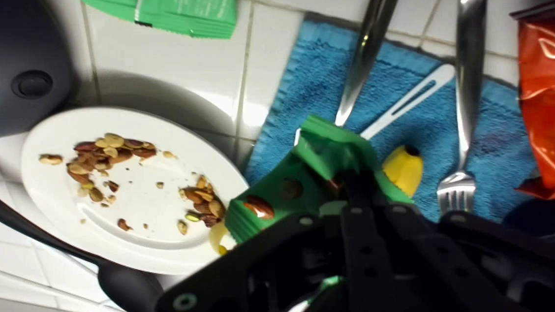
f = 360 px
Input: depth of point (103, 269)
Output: That's 16.6 in.
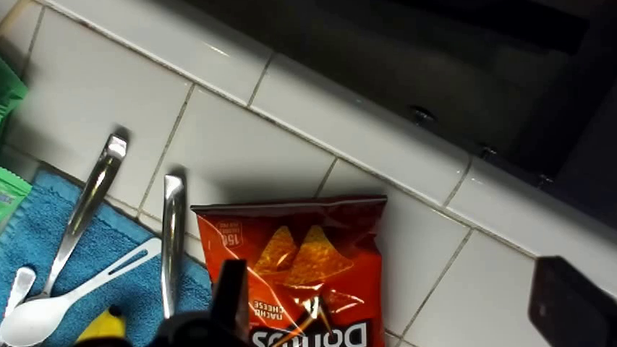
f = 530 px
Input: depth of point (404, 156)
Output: That's 14.6 in.
